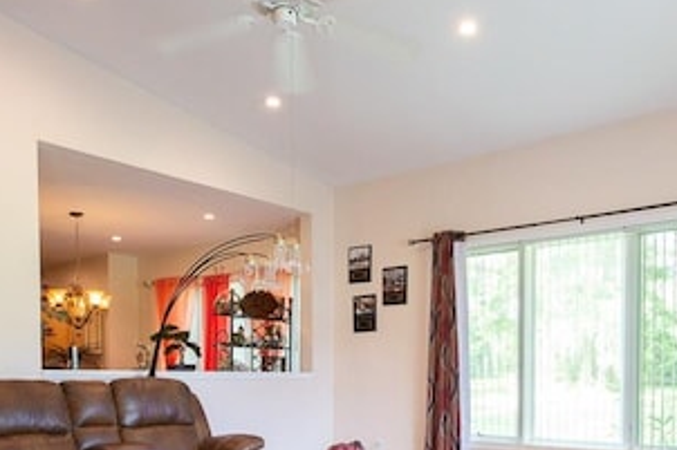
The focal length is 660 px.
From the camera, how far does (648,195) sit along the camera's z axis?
4917 mm

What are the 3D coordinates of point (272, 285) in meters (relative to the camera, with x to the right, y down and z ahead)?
(-0.60, 0.60, 6.32)

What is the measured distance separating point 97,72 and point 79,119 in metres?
0.41

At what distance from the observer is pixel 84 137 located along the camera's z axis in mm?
5188

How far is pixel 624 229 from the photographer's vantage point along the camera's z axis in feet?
16.5

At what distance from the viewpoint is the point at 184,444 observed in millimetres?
4739

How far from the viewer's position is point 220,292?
9186 millimetres

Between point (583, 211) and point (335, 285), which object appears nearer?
point (583, 211)

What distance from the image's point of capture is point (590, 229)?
204 inches

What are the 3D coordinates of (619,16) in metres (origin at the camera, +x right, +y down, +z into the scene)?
(1.62, -1.17, 3.91)

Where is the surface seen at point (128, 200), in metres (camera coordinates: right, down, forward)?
(-1.99, -0.19, 6.69)

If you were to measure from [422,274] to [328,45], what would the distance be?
2.44 meters

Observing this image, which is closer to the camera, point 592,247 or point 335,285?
point 592,247

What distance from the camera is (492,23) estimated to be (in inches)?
162

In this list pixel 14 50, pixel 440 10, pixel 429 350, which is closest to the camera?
pixel 440 10

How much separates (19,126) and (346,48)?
7.52 ft

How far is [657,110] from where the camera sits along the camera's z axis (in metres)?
4.93

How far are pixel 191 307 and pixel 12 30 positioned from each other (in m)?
5.25

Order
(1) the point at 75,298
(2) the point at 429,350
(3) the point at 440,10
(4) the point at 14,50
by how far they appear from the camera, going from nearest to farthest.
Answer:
(3) the point at 440,10, (4) the point at 14,50, (2) the point at 429,350, (1) the point at 75,298

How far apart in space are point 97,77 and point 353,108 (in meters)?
1.91

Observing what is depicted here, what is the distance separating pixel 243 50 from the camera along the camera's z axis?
4822 mm

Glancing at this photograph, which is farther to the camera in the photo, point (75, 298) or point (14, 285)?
point (75, 298)

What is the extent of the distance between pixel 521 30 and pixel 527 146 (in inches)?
66.4
